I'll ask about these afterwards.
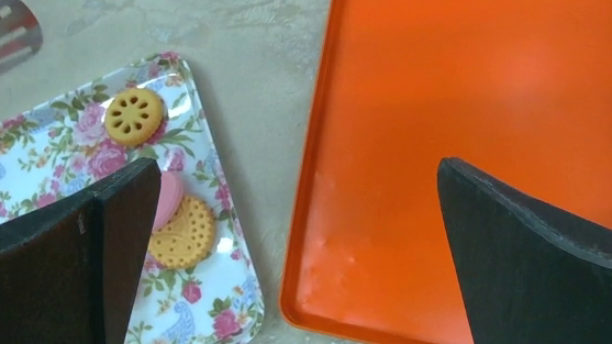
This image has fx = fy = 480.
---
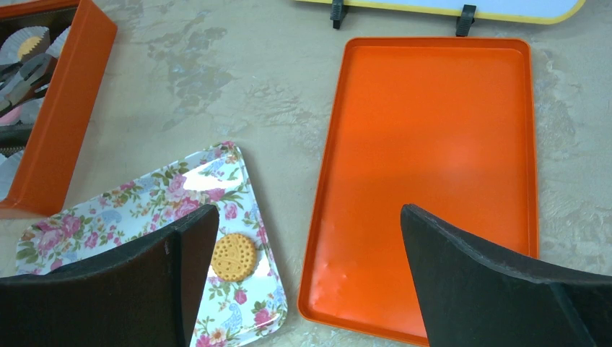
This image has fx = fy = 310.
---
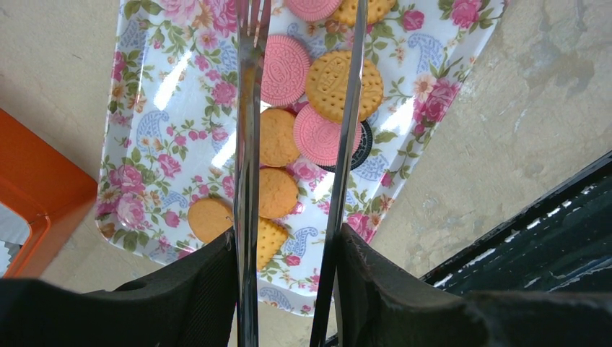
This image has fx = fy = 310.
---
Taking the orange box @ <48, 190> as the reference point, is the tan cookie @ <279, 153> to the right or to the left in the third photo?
right

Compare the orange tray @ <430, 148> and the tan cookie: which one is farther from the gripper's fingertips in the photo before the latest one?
orange tray

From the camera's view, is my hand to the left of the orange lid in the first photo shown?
yes

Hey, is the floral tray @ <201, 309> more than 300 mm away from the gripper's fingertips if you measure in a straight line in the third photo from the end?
no

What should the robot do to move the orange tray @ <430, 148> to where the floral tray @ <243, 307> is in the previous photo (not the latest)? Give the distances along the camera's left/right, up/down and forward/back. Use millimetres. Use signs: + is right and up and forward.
[-191, -159, -20]

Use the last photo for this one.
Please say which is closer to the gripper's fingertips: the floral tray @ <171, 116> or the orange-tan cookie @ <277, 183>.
orange-tan cookie

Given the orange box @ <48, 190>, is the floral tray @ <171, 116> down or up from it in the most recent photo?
up

